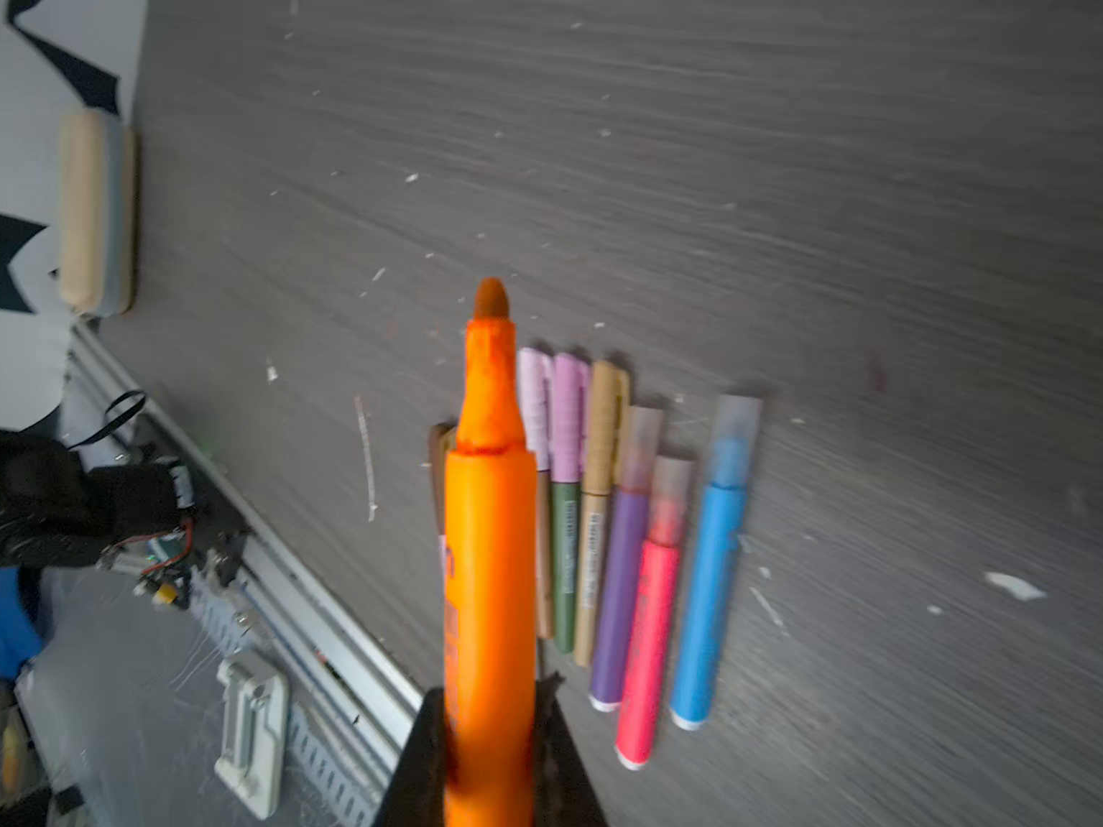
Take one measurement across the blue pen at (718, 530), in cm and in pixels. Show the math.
Real size ≈ 13.1 cm
Edges: (687, 729), (739, 397)
Size in the image = √((739 − 687)² + (729 − 397)²) = 336 px
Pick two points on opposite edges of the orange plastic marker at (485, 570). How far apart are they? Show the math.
Real size ≈ 1.3 cm
Edges: (447, 570), (534, 570)
Size in the image = 534 − 447 = 87 px
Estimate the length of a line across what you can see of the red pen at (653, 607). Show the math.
Real size ≈ 13.1 cm
Edges: (631, 769), (675, 459)
Size in the image = √((675 − 631)² + (769 − 459)²) = 313 px
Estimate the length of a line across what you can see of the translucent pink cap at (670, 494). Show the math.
Real size ≈ 3.5 cm
Edges: (666, 546), (673, 459)
Size in the image = √((673 − 666)² + (546 − 459)²) = 87 px
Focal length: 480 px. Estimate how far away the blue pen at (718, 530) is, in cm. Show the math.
Distance from the camera = focal length × real size / size in the image = 480 × 13.1 / 336 = 18.7 cm
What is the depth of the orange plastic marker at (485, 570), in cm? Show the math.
Distance from the camera = focal length × real size / size in the image = 480 × 1.3 / 87 = 7.2 cm
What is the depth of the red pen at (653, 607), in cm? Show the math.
Distance from the camera = focal length × real size / size in the image = 480 × 13.1 / 313 = 20.1 cm
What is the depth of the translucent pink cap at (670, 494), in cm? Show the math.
Distance from the camera = focal length × real size / size in the image = 480 × 3.5 / 87 = 19.3 cm
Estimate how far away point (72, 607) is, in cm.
61.0
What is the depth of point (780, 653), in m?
0.195
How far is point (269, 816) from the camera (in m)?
0.386
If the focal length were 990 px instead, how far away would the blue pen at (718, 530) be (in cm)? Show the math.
Distance from the camera = focal length × real size / size in the image = 990 × 13.1 / 336 = 38.6 cm
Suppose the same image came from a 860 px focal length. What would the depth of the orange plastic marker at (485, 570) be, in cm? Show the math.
Distance from the camera = focal length × real size / size in the image = 860 × 1.3 / 87 = 12.9 cm
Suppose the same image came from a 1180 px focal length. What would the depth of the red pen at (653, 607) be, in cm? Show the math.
Distance from the camera = focal length × real size / size in the image = 1180 × 13.1 / 313 = 49.4 cm
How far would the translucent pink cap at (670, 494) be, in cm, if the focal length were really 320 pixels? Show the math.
Distance from the camera = focal length × real size / size in the image = 320 × 3.5 / 87 = 12.9 cm
